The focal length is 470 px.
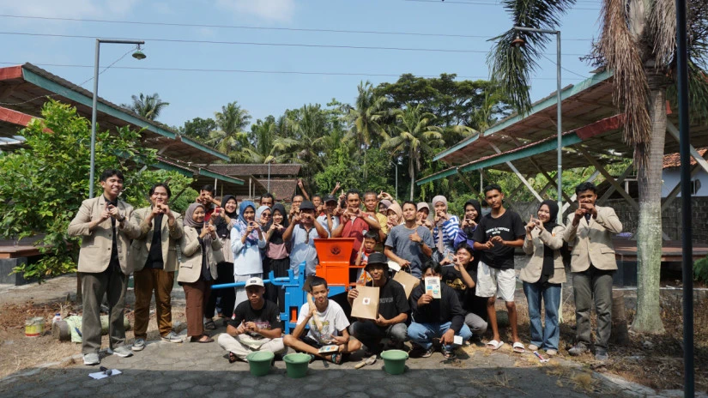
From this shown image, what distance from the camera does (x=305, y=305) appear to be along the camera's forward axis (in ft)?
17.5

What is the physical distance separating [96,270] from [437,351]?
403 cm

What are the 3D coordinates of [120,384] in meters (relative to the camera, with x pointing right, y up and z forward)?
(-2.28, -1.81, 4.58)

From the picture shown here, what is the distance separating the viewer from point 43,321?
6879 millimetres

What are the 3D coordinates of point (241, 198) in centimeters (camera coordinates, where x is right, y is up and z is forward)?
(-797, 3, 3328)

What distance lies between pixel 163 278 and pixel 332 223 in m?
2.36

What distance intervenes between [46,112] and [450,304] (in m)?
6.87

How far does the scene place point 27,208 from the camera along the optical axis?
7.32 m

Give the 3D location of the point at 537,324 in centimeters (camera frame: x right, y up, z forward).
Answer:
(223, -152, 569)

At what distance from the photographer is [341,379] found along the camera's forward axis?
4.74 m

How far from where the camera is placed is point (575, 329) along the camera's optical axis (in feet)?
21.4

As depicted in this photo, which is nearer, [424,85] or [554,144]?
[554,144]

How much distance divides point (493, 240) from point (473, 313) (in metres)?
1.06

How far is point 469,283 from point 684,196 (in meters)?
3.49

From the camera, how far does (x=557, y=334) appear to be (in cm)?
558

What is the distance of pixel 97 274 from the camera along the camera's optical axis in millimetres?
5215

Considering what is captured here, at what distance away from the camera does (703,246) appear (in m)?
13.9

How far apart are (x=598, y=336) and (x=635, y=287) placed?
6.34m

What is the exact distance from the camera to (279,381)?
15.4 ft

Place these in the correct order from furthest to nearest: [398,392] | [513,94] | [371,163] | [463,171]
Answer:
[371,163] > [463,171] > [513,94] > [398,392]

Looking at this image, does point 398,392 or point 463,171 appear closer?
point 398,392

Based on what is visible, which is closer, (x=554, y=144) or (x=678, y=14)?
(x=678, y=14)

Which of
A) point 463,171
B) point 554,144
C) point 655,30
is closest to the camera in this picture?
point 655,30
